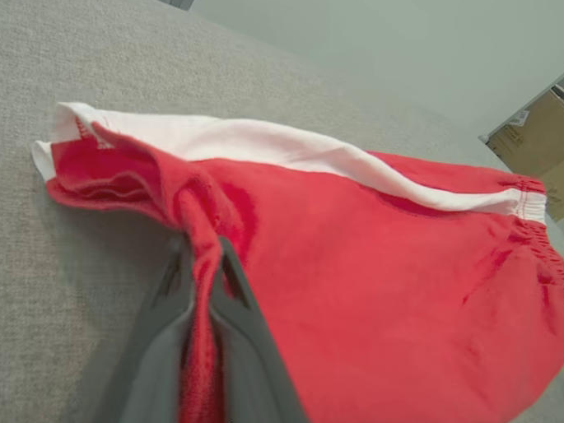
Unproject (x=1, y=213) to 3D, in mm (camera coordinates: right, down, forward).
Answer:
(-88, 0, 111)

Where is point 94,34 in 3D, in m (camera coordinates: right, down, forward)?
(-0.099, -0.096, 0.201)

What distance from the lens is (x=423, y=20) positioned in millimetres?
750

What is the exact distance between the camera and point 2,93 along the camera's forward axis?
13.8cm

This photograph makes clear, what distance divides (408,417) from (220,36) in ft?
0.875

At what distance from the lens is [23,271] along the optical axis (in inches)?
4.16

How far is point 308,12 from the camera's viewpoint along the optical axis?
0.667 metres

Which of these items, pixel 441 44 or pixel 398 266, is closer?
pixel 398 266

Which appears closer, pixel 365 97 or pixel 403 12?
pixel 365 97

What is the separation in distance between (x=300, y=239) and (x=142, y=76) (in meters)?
0.120

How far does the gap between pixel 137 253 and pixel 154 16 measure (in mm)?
191

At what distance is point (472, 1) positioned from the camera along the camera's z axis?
0.751 metres

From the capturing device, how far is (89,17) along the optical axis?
0.686ft

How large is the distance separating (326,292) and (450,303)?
78 millimetres

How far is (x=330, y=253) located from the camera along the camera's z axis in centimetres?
17.9

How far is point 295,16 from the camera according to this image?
0.665 metres

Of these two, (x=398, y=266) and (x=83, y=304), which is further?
(x=398, y=266)

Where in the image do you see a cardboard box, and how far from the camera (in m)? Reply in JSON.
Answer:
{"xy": [561, 146], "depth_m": 1.002}
